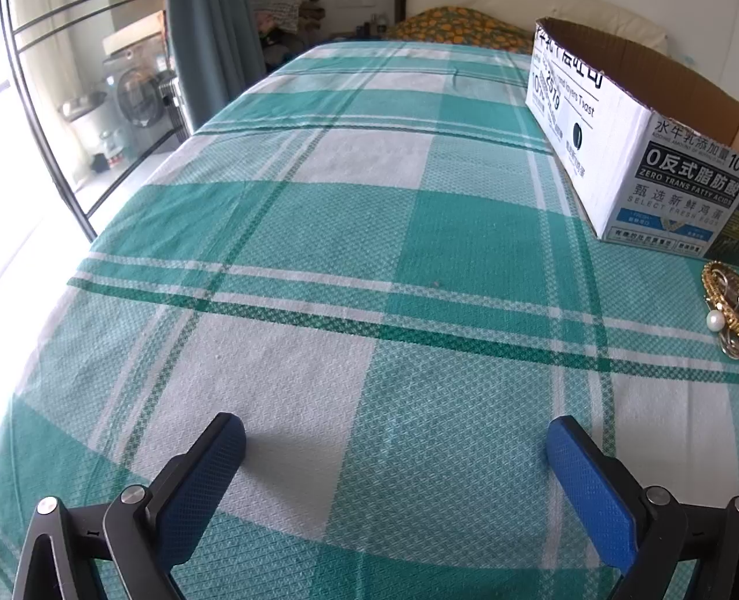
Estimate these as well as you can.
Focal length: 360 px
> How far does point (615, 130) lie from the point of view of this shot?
0.129 m
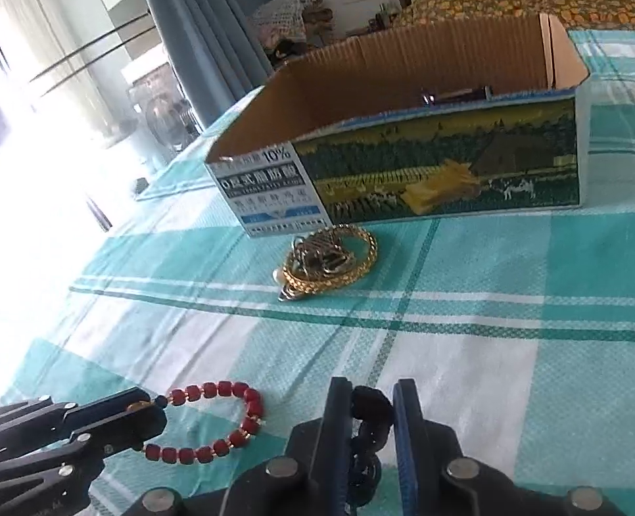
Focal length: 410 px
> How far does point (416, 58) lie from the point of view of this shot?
0.374 m
